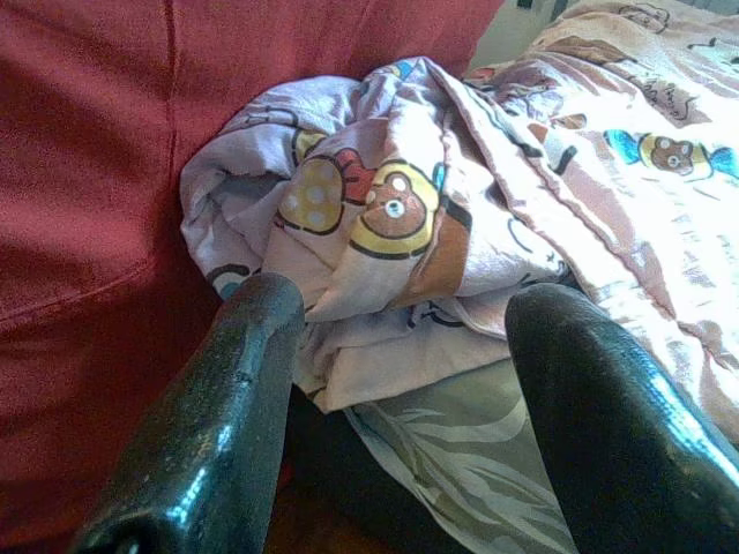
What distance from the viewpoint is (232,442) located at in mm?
57

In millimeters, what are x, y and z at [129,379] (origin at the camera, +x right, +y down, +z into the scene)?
(-159, 69, 308)

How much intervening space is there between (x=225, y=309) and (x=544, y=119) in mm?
425

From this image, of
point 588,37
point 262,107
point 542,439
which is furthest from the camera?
point 588,37

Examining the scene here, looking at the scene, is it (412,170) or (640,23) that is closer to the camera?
(412,170)

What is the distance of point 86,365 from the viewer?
10.89 inches

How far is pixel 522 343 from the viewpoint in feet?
0.311

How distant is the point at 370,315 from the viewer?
9.80 inches

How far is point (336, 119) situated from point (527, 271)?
16.1 cm

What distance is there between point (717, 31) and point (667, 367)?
0.802 metres

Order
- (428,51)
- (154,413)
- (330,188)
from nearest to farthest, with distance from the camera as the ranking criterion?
(154,413)
(330,188)
(428,51)

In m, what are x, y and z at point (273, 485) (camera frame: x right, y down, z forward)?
(-0.016, 0.035, 0.077)

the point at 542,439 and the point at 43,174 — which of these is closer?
the point at 542,439

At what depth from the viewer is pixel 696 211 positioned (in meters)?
0.318

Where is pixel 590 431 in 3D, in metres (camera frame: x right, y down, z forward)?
(0.032, 0.023, 0.067)

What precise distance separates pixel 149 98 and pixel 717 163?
0.403 m

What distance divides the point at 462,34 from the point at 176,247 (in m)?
0.378

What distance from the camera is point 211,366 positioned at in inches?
2.59

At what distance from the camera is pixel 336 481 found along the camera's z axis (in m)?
0.409

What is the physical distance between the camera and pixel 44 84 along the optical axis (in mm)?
180

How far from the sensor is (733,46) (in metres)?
0.710

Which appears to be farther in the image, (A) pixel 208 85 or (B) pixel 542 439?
(A) pixel 208 85

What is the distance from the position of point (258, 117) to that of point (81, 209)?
0.118 metres
